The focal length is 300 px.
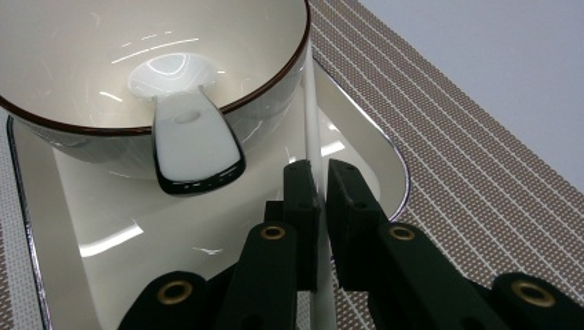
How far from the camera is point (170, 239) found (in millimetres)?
131

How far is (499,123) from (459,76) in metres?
0.043

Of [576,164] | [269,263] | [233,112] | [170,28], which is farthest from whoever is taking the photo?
[576,164]

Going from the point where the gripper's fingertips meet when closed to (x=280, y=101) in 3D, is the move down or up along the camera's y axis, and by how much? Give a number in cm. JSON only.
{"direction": "up", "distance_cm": 3.0}

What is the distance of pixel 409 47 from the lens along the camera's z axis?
215 mm

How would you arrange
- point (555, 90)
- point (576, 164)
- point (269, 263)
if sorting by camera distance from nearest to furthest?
point (269, 263), point (576, 164), point (555, 90)

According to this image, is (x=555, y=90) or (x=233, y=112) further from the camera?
(x=555, y=90)

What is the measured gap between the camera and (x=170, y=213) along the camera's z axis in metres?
0.137

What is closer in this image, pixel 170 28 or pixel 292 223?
pixel 292 223

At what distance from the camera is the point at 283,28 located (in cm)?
12.9

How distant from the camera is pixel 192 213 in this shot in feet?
0.451

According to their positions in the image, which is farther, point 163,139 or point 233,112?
point 233,112

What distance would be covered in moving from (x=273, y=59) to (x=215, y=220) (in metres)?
0.079

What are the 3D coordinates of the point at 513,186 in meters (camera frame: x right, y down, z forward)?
(0.119, 0.011, 0.159)

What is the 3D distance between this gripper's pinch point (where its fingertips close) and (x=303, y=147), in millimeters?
50

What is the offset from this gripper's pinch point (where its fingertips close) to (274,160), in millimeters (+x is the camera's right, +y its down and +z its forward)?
(-19, -10, 42)

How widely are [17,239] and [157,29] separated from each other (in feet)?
0.376

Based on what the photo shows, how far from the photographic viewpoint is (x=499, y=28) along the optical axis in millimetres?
237

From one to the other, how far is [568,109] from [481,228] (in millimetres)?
121

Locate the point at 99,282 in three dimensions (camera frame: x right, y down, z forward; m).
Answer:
(-0.078, 0.048, 0.120)

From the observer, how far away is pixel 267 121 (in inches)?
4.31

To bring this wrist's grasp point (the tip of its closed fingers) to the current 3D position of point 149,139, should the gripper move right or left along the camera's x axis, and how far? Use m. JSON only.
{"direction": "left", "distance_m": 0.049}

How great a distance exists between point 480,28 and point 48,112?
0.931 feet

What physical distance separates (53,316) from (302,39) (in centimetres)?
12.7

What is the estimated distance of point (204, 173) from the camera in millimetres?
57

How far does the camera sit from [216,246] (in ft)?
0.429

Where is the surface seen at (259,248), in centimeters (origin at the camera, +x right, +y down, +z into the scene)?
(-0.7, 1.8, 6.5)
